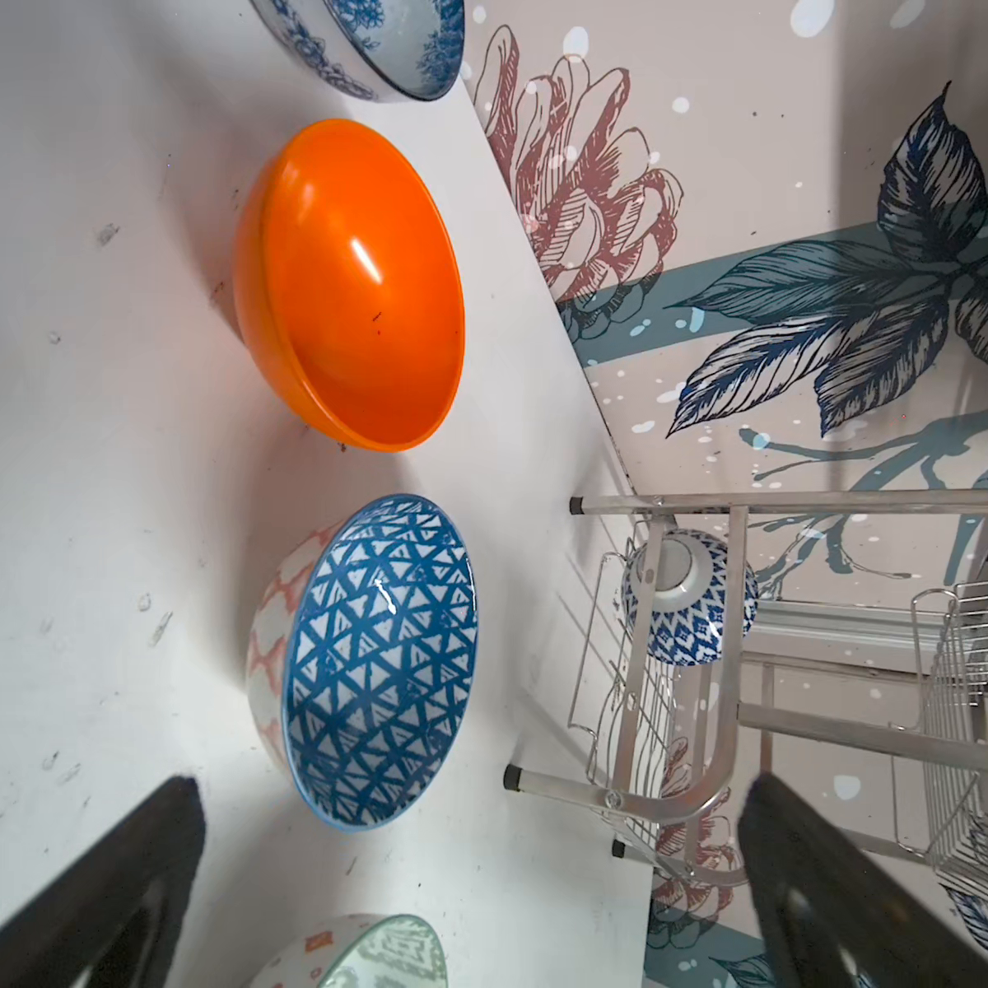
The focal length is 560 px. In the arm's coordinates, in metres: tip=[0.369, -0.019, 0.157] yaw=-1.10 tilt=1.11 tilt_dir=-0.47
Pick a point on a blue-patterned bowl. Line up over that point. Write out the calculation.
Blue-patterned bowl: pixel (690, 599)
Going straight down, the gripper lands at: (56, 688)
Error right in the picture ≈ 0.389 m
Error up in the picture ≈ -0.005 m (as if seen from straight overhead; perspective puts the point's pixel above the landing spot)
Picture right, in the arm's axes = (cos(yaw), sin(yaw)) = (cos(-1.10), sin(-1.10)) = (0.454, -0.891)
Picture up, in the arm's axes = (-sin(yaw), cos(yaw)) = (0.891, 0.454)
Move = error right × picture right + error up × picture up = 0.389 × (0.454, -0.891) + (-0.005) × (0.891, 0.454) = (0.172, -0.349) m
Target = tip + move = (0.369, -0.019) + (0.172, -0.349) = (0.541, -0.368) m
Length of the move = √(0.172² + (-0.349)²) = 0.389 m
Lined up before moving (within 0.02 m)? 0.389 ≥ 0.02, so no
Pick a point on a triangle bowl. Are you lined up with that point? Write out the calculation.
Triangle bowl: pixel (377, 659)
Going straight down, the gripper lands at: (56, 688)
Error right in the picture ≈ 0.125 m
Error up in the picture ≈ -0.012 m (as if seen from straight overhead; perspective puts the point's pixel above the landing spot)
Picture right, in the arm's axes = (cos(yaw), sin(yaw)) = (cos(-1.10), sin(-1.10)) = (0.454, -0.891)
Picture up, in the arm's axes = (-sin(yaw), cos(yaw)) = (0.891, 0.454)
Move = error right × picture right + error up × picture up = 0.125 × (0.454, -0.891) + (-0.012) × (0.891, 0.454) = (0.046, -0.117) m
Target = tip + move = (0.369, -0.019) + (0.046, -0.117) = (0.415, -0.136) m
Length of the move = √(0.046² + (-0.117)²) = 0.126 m
Lined up (within 0.02 m)? 0.126 ≥ 0.02, so no
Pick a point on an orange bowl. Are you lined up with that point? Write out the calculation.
Orange bowl: pixel (356, 282)
Going straight down, the gripper lands at: (56, 688)
Error right in the picture ≈ 0.097 m
Error up in the picture ≈ 0.149 m
Picture right, in the arm's axes = (cos(yaw), sin(yaw)) = (cos(-1.10), sin(-1.10)) = (0.454, -0.891)
Picture up, in the arm's axes = (-sin(yaw), cos(yaw)) = (0.891, 0.454)
Move = error right × picture right + error up × picture up = 0.097 × (0.454, -0.891) + 0.149 × (0.891, 0.454) = (0.177, -0.019) m
Target = tip + move = (0.369, -0.019) + (0.177, -0.019) = (0.546, -0.038) m
Length of the move = √(0.177² + (-0.019)²) = 0.178 m
Lined up (within 0.02 m)? 0.178 ≥ 0.02, so no
